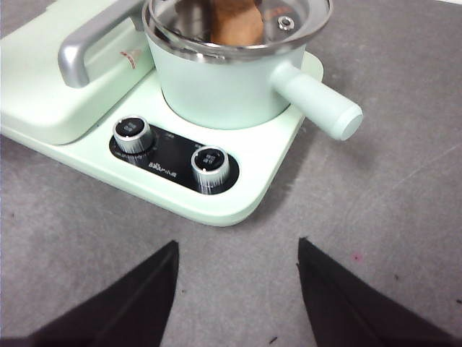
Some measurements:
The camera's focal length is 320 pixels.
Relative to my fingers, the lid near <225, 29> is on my left.
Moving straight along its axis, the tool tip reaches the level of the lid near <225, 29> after 9in.
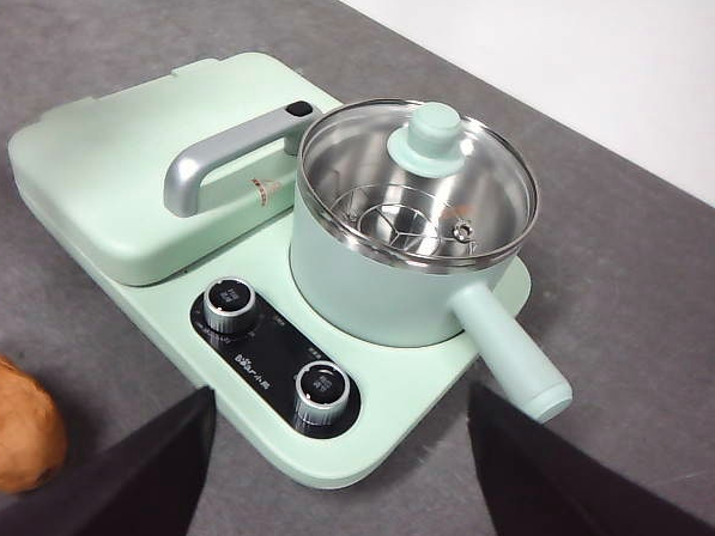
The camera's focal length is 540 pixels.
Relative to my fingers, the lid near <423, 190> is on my right.
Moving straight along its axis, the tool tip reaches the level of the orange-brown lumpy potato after 6in.
